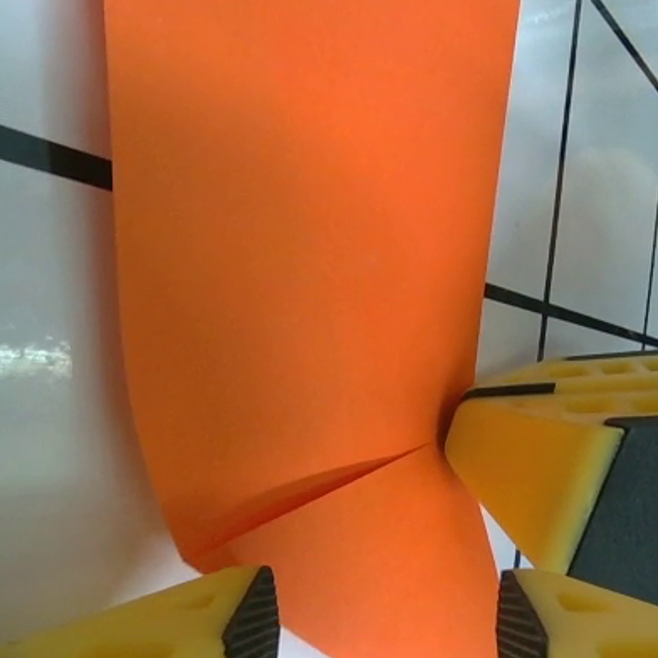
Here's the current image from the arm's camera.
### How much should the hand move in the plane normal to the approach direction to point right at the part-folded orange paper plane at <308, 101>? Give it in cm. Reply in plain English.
The alignment correction needed for the part-folded orange paper plane at <308, 101> in the gripper's own frame is 1.4 centimeters to the left and 6.1 centimeters up.

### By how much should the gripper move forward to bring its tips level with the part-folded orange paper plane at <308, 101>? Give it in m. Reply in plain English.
In the gripper's forward direction, the gap from the tips to the part-folded orange paper plane at <308, 101> measures 0.051 meters.

